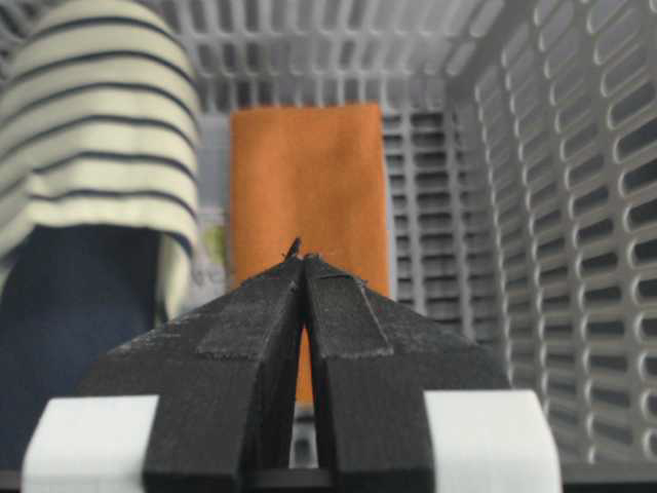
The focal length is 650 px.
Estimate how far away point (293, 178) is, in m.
0.336
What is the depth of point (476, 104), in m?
0.425
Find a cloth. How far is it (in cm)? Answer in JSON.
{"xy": [307, 175], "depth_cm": 33.6}
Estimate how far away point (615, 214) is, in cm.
28.2
